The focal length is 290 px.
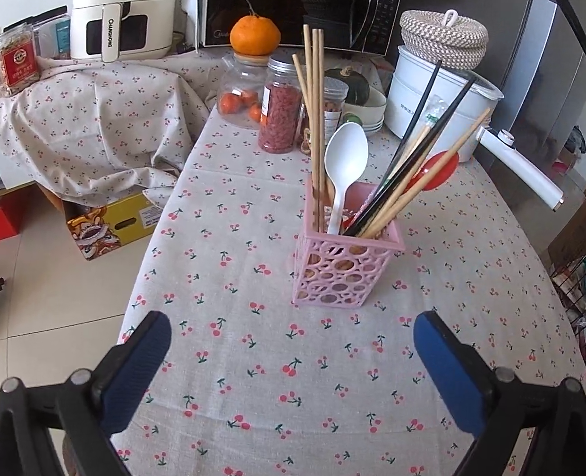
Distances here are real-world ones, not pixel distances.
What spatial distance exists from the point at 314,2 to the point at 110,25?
1.307 feet

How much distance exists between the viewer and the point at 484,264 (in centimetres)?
34.7

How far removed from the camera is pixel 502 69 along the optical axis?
1.533 feet

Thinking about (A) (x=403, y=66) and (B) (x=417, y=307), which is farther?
(A) (x=403, y=66)

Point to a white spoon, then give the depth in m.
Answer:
(344, 167), 0.235 m

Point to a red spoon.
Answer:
[443,172]

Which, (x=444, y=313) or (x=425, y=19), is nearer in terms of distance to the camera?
(x=444, y=313)

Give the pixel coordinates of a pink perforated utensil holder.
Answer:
[342, 266]

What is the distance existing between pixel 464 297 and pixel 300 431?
0.244m

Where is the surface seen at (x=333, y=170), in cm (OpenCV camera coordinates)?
(3.3, -5.6, 23.6)

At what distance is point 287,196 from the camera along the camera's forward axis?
37.4 cm

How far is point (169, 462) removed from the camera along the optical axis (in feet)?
0.511

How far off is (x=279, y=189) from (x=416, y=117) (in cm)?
20.5

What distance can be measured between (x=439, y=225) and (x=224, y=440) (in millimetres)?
382

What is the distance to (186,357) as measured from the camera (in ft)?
0.726

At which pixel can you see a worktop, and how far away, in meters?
[256,388], 0.214 meters

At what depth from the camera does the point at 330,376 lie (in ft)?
0.753

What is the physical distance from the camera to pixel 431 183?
8.18 inches

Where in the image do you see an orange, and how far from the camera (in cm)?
[255,35], 36.7 cm

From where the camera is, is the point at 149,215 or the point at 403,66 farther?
the point at 149,215

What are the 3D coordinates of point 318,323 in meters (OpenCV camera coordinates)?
(0.024, 0.080, 0.264)

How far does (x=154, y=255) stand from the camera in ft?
0.928
